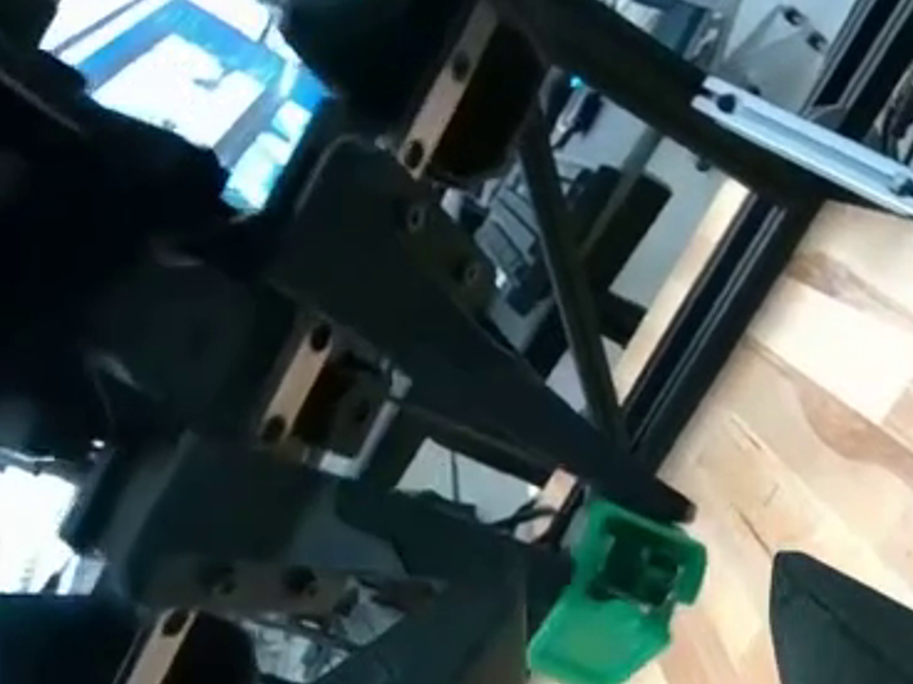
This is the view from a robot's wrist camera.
### Across and up/down, how far is the green roll near <619, 598> from where the TCP is pointing?
left 0.4cm / down 1.1cm

### How far is the green roll near <619, 598> beyond where the jaws currently end, along the gripper axis?
about 1.5cm

